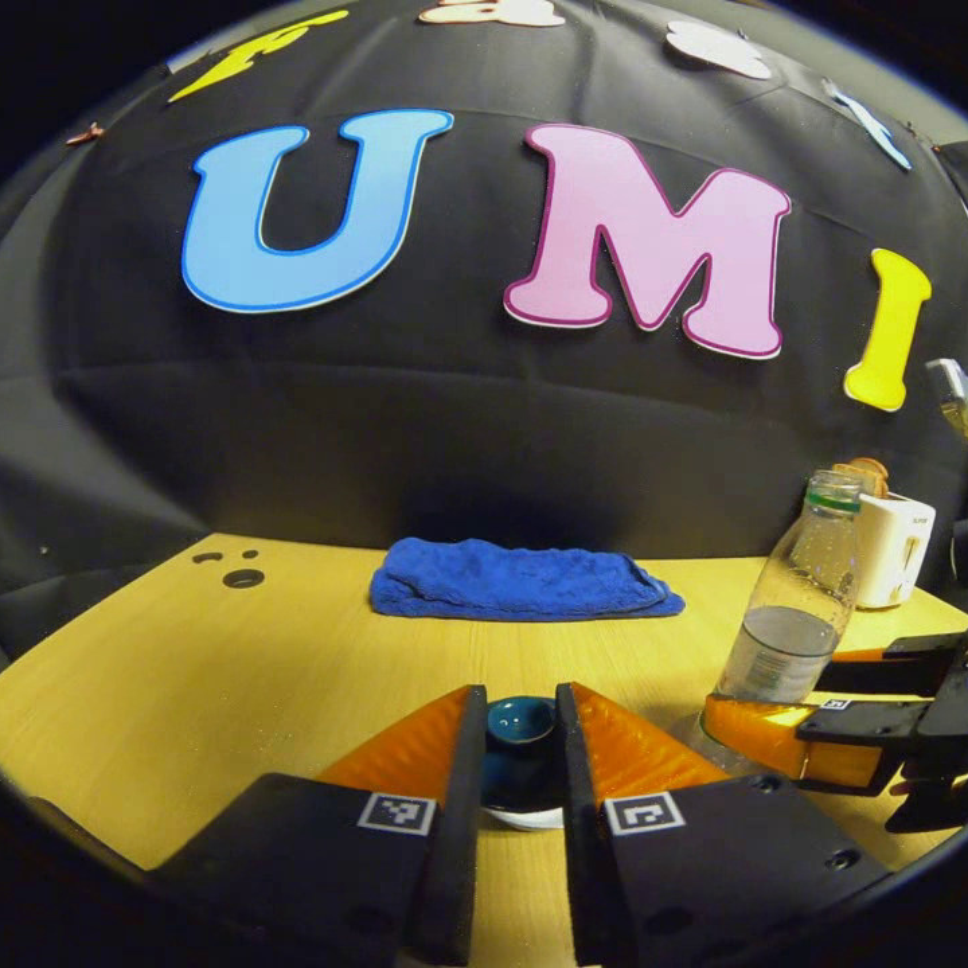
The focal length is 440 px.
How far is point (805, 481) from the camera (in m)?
0.579
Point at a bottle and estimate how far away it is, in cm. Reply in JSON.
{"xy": [805, 589], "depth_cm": 17.6}
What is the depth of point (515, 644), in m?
0.398
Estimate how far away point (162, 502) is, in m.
0.489
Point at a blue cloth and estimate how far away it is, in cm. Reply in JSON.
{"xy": [471, 580], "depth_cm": 49.6}
